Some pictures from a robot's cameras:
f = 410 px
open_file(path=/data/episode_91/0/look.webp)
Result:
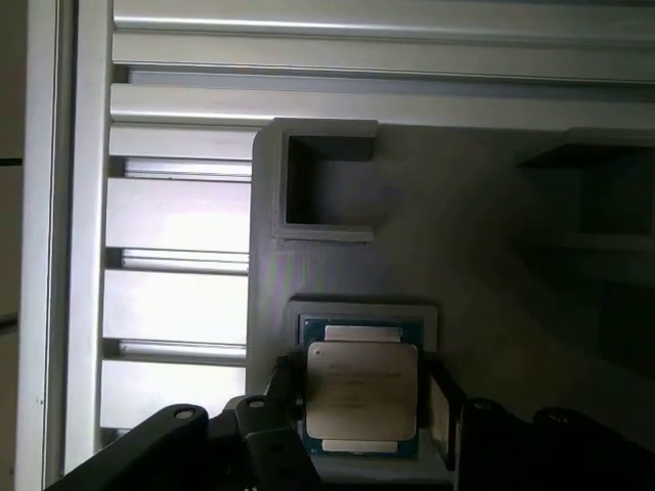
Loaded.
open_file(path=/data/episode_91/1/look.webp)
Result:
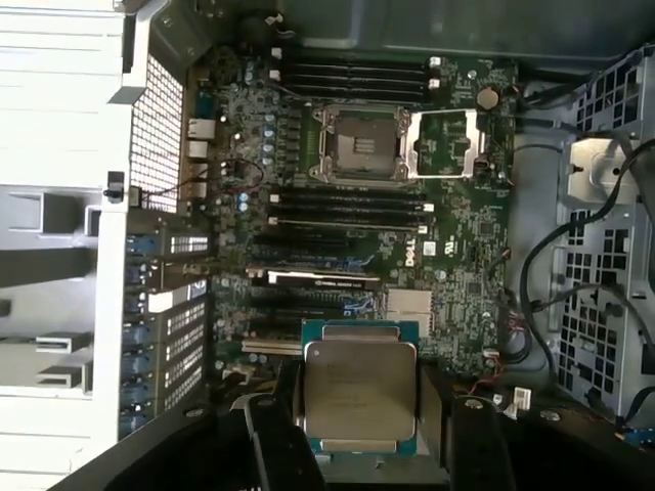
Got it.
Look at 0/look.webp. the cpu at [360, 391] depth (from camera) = 153mm
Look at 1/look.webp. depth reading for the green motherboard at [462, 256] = 391mm
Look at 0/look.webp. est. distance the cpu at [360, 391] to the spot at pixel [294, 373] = 26mm
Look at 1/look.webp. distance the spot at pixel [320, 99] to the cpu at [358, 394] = 306mm
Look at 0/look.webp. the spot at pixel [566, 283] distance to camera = 164mm
